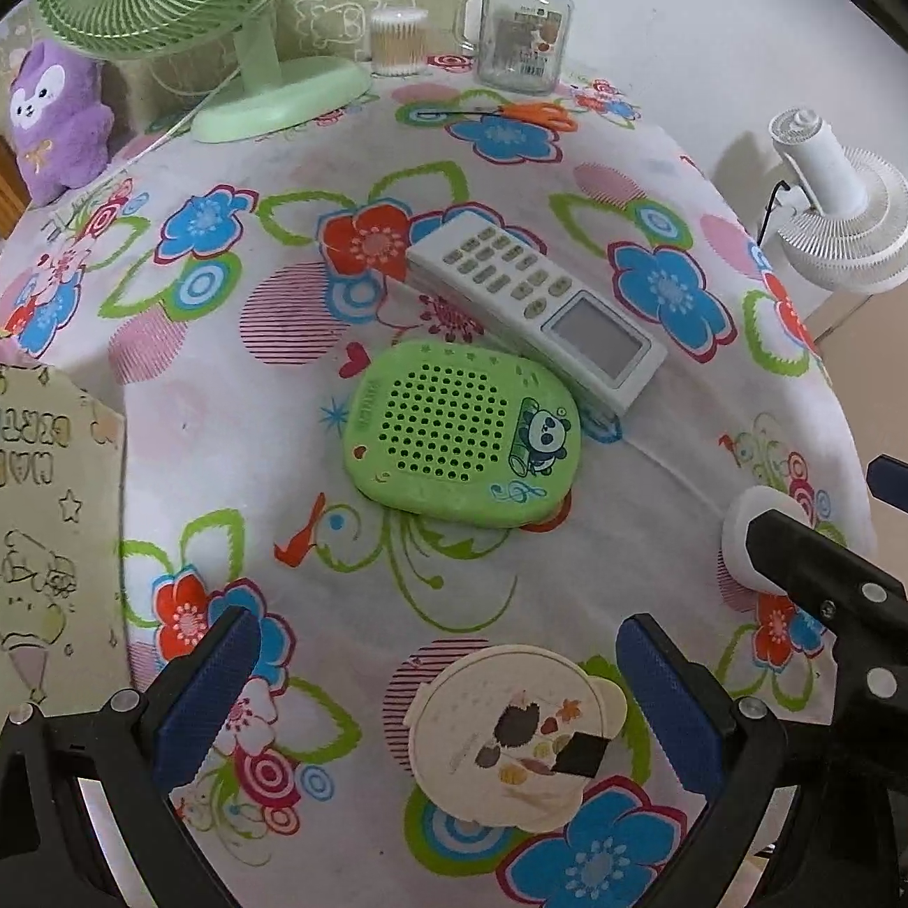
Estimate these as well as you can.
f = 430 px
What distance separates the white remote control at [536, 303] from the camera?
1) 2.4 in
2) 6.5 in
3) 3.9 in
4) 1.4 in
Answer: 2
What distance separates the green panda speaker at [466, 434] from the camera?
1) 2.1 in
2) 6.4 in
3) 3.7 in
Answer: 2
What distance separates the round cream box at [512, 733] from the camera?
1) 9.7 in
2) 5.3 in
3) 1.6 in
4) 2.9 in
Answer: 2
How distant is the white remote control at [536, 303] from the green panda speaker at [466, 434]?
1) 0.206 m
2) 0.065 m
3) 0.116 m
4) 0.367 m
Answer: 2
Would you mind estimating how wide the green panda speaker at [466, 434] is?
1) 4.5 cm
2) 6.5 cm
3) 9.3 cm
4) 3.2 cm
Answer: 3
